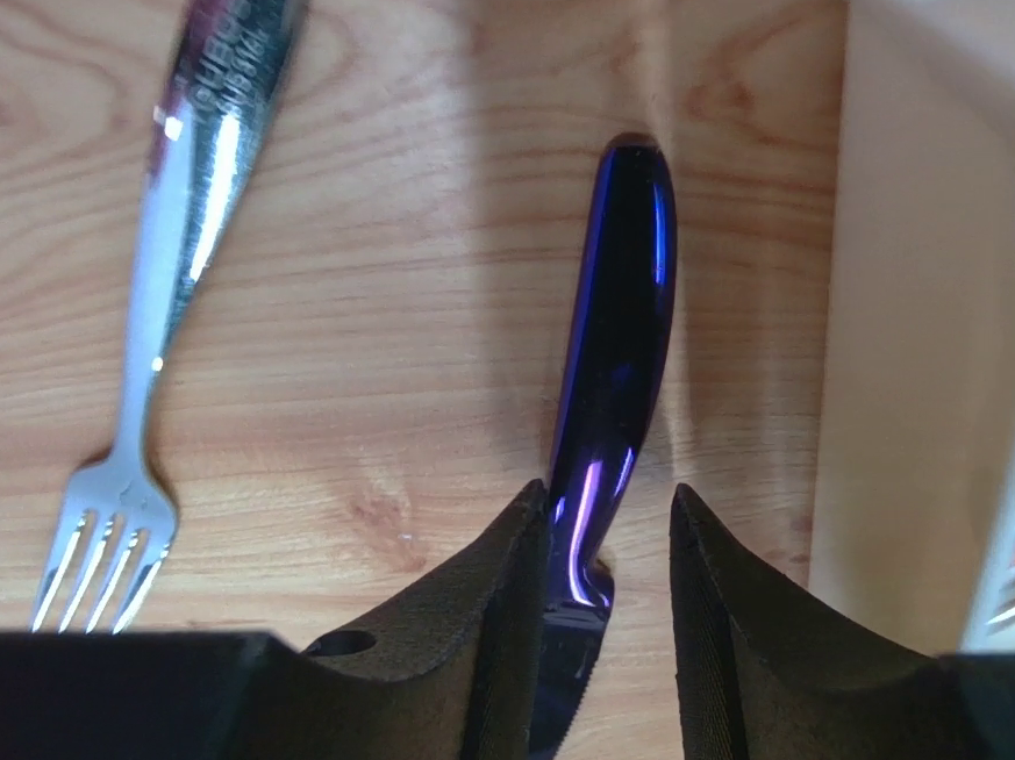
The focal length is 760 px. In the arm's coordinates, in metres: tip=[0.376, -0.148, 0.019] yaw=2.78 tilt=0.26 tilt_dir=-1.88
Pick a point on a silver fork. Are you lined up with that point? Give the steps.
Silver fork: at (237, 106)
Going straight down, the gripper lands at: (609, 494)
Gap right in the image ≈ -0.053 m
Gap up in the image ≈ 0.074 m
Image right, in the arm's axes = (cos(yaw), sin(yaw)) = (cos(2.78), sin(2.78)) = (-0.935, 0.354)
Image up, in the arm's axes = (-sin(yaw), cos(yaw)) = (-0.354, -0.935)
Move = gap right × image right + gap up × image up = -0.053 × (-0.935, 0.354) + 0.074 × (-0.354, -0.935) = (0.023, -0.088) m
Target = tip + move = (0.376, -0.148) + (0.023, -0.088) = (0.399, -0.236) m
Length of the move = √(0.023² + (-0.088)²) = 0.091 m
Lined up (within 0.02 m)? 0.091 ≥ 0.02, so no
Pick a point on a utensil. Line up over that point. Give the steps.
Utensil: at (626, 289)
Going straight down, the gripper lands at: (609, 494)
Gap right in the image ≈ 0.003 m
Gap up in the image ≈ 0.045 m
Image right, in the arm's axes = (cos(yaw), sin(yaw)) = (cos(2.78), sin(2.78)) = (-0.935, 0.354)
Image up, in the arm's axes = (-sin(yaw), cos(yaw)) = (-0.354, -0.935)
Move = gap right × image right + gap up × image up = 0.003 × (-0.935, 0.354) + 0.045 × (-0.354, -0.935) = (-0.019, -0.041) m
Target = tip + move = (0.376, -0.148) + (-0.019, -0.041) = (0.357, -0.189) m
Length of the move = √((-0.019)² + (-0.041)²) = 0.045 m
Lined up before moving (within 0.02 m)? 0.045 ≥ 0.02, so no
